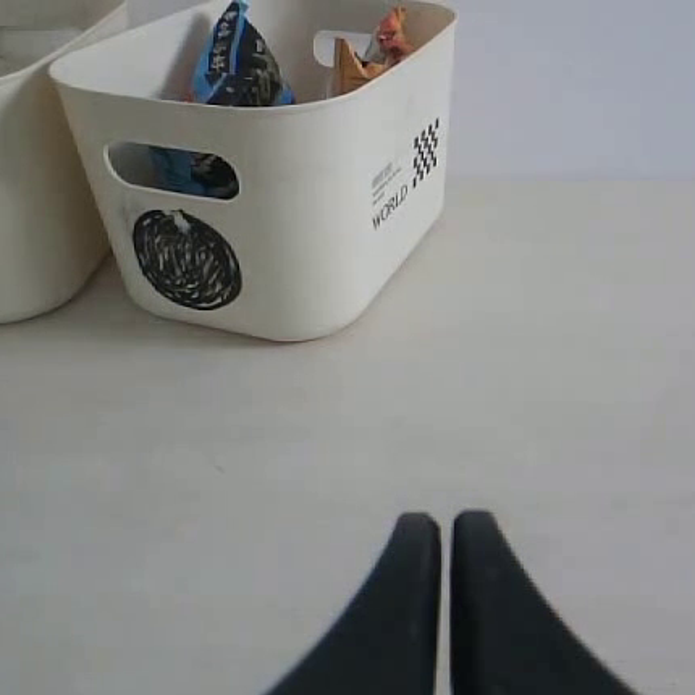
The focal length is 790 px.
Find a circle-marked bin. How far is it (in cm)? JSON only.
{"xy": [285, 262], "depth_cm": 42.9}
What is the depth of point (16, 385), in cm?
43.7
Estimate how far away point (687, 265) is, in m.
0.548
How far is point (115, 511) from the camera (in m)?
0.361
